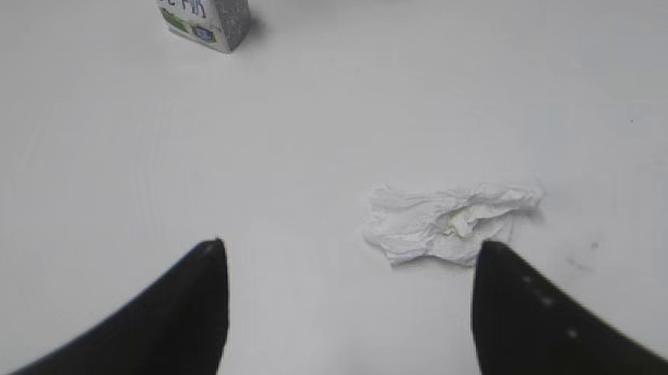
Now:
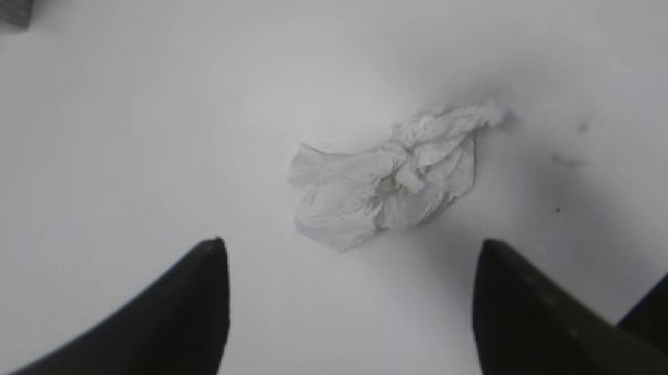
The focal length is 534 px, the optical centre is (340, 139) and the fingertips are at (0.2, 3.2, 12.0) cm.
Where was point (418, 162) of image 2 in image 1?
[470, 217]
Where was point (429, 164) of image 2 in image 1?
[480, 217]
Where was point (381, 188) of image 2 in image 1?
[439, 221]
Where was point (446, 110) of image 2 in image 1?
[501, 183]
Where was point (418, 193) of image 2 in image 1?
[465, 239]
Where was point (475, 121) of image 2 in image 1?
[522, 194]
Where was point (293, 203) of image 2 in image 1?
[365, 222]
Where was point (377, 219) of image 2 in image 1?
[428, 244]
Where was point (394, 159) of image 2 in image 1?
[456, 201]
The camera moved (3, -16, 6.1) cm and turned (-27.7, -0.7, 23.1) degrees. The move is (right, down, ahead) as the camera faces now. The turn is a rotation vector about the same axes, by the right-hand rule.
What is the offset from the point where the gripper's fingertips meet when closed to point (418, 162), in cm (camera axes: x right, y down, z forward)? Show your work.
In image 1: (470, 217)
Lens distortion: small
Corrected for the turn = (470, 217) rotated by (27.7, 0.7, -23.1) degrees = (453, -107)
Disparity in y = -107 − 162 = -269 px
Pixels from centre = -107 − 139 = -246 px
Depth = (focal length × move down − pixels from centre × move ahead) ÷ disparity = (534 × (-16) − (-246) × 6.1) ÷ (-269) = (-8544 − (-1500.6)) ÷ (-269) = -7043.4 ÷ (-269) = 26.2 cm
Right of the camera = (x − centre x) × depth ÷ focal length = (418 − 340) × 26.2 ÷ 534 = 3.8 cm
Down from the camera = (y − centre y) × depth ÷ focal length = (162 − 139) × 26.2 ÷ 534 = 1.1 cm
From the fingertips = (right, down, depth) − fingertips = (3.8, 1.1, 26.2) − (0.2, 3.2, 12.0) = (3.6, -2.1, 14.2) cm
Between the fingers? no
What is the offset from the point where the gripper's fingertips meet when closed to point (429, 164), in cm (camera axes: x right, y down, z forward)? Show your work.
In image 1: (480, 217)
Lens distortion: small
Corrected for the turn = (480, 217) rotated by (27.7, 0.7, -23.1) degrees = (464, -112)
Disparity in y = -112 − 164 = -276 px
Pixels from centre = -112 − 139 = -251 px
Depth = (focal length × move down − pixels from centre × move ahead) ÷ disparity = (534 × (-16) − (-251) × 6.1) ÷ (-276) = (-8544 − (-1531.1)) ÷ (-276) = -7012.9 ÷ (-276) = 25.4 cm
Right of the camera = (x − centre x) × depth ÷ focal length = (429 − 340) × 25.4 ÷ 534 = 4.2 cm
Down from the camera = (y − centre y) × depth ÷ focal length = (164 − 139) × 25.4 ÷ 534 = 1.2 cm
From the fingertips = (right, down, depth) − fingertips = (4.2, 1.2, 25.4) − (0.2, 3.2, 12.0) = (4.0, -2.0, 13.4) cm
Between the fingers? no
